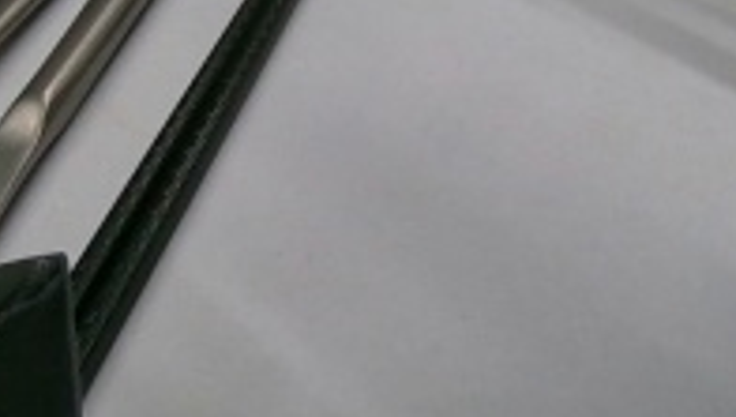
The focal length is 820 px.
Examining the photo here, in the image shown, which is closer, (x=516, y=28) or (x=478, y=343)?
(x=478, y=343)

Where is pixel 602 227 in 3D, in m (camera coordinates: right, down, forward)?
(0.041, 0.003, 0.142)

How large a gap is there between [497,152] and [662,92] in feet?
0.12

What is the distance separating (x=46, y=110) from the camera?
0.546ft

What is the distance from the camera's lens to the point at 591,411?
4.84 inches

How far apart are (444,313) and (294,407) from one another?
0.094ft

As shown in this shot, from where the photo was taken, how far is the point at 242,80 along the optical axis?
6.68 inches

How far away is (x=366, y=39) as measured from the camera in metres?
0.18

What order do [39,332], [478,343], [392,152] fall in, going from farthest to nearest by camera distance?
[392,152] > [478,343] > [39,332]

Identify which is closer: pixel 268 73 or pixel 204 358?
pixel 204 358

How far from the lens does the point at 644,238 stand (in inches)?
5.51

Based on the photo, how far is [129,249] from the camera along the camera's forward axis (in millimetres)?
146

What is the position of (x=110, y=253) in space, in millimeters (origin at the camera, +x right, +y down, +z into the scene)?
(-45, 8, 144)

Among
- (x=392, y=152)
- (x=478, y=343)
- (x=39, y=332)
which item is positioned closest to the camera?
(x=39, y=332)

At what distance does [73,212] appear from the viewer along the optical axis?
0.15 metres

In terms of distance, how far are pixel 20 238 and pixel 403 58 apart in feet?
0.27

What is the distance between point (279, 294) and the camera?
0.461 ft

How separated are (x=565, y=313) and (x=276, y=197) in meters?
0.06

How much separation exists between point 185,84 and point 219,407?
7.4cm

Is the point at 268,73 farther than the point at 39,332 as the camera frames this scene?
Yes

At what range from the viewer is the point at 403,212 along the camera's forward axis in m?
0.15

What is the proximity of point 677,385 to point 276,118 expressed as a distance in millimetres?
90

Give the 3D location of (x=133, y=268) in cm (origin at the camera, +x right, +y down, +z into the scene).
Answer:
(-4.1, 1.1, 14.4)
